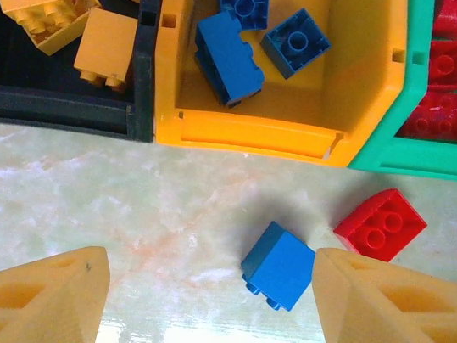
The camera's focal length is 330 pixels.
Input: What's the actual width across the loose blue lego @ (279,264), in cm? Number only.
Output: 4.1
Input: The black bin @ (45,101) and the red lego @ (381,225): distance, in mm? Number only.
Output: 222
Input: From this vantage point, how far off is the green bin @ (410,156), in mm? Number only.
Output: 199
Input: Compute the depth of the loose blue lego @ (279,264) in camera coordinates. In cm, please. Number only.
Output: 20.1
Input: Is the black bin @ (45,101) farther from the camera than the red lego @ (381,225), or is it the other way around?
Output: red lego
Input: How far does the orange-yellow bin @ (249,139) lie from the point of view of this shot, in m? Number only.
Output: 0.197
